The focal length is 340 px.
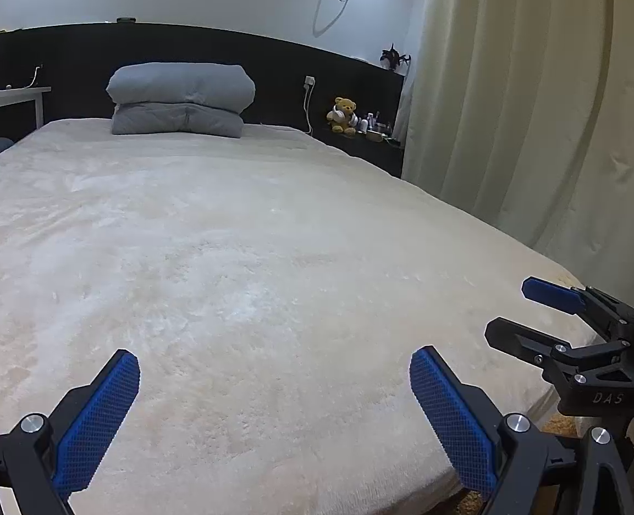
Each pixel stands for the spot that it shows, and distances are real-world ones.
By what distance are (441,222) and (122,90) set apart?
136.1 centimetres

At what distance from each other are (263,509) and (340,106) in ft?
7.475

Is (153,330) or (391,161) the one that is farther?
(391,161)

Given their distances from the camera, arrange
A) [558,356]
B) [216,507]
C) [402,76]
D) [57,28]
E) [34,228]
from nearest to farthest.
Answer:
[558,356]
[216,507]
[34,228]
[57,28]
[402,76]

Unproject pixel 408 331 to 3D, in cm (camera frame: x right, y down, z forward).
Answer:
(10.8, 8.5, 38.0)

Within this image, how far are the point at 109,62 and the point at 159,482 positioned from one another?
2.001 meters

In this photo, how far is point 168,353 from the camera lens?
0.266 metres

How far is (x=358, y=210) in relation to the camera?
74.8 centimetres

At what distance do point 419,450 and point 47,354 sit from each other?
1.098 ft

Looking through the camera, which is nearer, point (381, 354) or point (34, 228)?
point (381, 354)

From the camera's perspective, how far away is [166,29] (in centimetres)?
145.0

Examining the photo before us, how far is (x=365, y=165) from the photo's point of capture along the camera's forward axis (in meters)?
1.286

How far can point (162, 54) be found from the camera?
4.953 feet

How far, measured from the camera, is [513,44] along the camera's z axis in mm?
1311

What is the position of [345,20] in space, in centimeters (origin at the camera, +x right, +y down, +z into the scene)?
(24.6, -164.7, 194.6)

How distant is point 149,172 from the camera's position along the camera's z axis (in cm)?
71.0

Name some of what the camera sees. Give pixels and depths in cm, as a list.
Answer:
- folded grey duvet (182, 99): 131.4 cm
- bed (220, 278): 39.7 cm

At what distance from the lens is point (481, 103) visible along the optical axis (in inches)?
64.70
